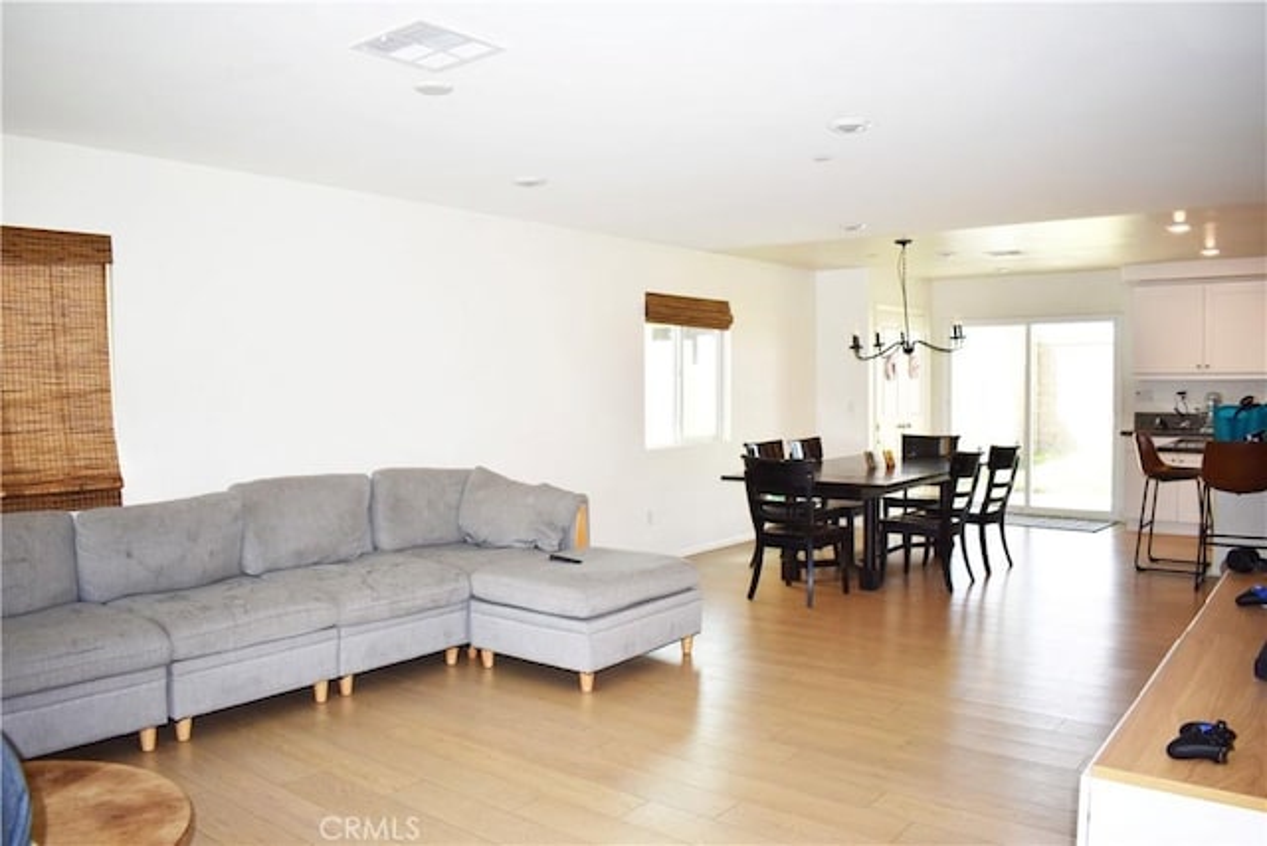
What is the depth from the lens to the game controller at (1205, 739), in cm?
206.6
